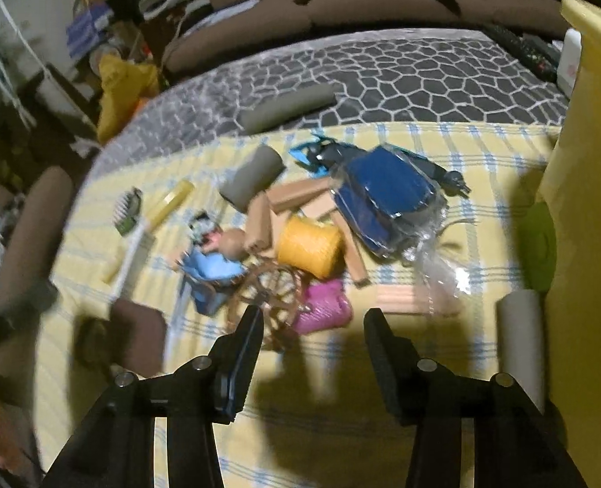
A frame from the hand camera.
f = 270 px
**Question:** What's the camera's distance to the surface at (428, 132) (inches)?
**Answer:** 7.9 inches.

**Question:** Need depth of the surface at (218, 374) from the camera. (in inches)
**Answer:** 2.9 inches.

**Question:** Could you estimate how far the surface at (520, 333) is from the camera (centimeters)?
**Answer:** 9.9 centimeters.

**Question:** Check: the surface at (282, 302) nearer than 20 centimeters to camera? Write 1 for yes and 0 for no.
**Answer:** 1

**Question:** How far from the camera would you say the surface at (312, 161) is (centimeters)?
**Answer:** 19.9 centimeters.

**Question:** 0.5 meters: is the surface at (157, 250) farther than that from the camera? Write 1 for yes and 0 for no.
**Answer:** 0

